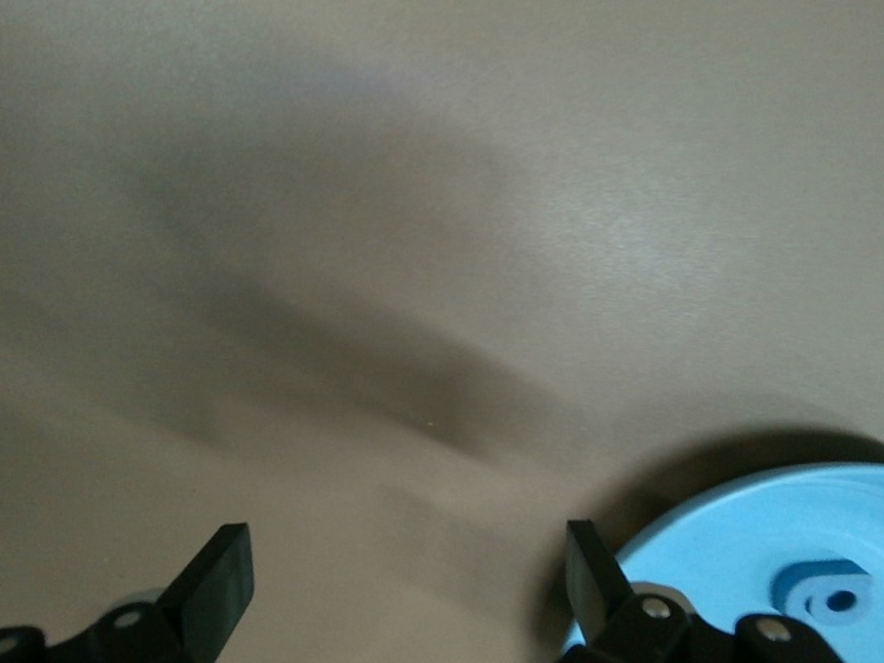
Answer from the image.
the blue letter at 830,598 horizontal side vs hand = right
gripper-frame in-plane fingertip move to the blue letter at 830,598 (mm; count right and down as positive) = 167, 53
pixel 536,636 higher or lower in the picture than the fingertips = lower
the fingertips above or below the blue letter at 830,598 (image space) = above
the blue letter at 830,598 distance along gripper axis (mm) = 42
